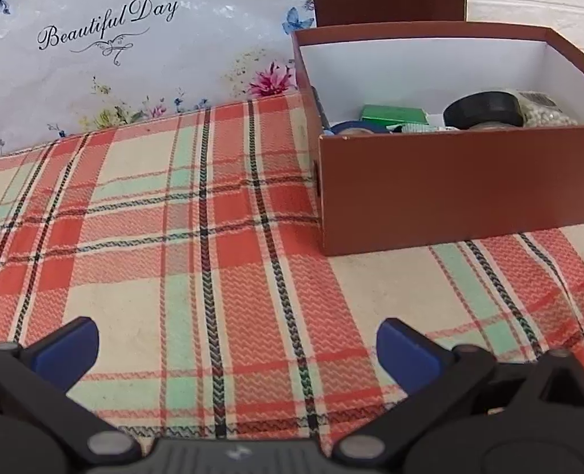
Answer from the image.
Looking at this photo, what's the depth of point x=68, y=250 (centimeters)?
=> The camera is 31.8 centimeters from point x=68, y=250.
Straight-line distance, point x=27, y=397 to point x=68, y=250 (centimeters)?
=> That's roughly 28.8 centimeters.
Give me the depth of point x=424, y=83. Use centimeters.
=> Looks like 39.2 centimeters.
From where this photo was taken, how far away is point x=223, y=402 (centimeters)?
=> About 22.5 centimeters from the camera.
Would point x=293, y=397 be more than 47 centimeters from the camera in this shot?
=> no
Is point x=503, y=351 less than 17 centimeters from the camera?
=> no
